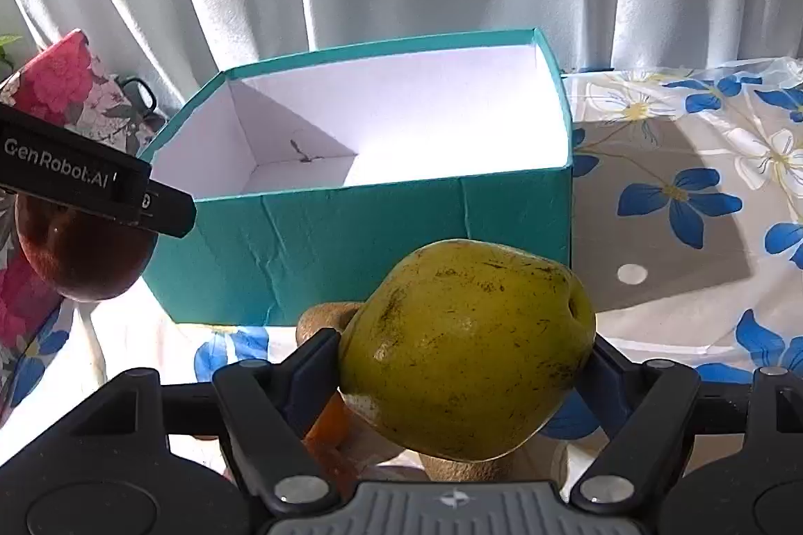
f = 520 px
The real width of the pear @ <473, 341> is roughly 4.9 cm.
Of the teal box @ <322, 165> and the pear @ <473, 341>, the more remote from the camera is the teal box.
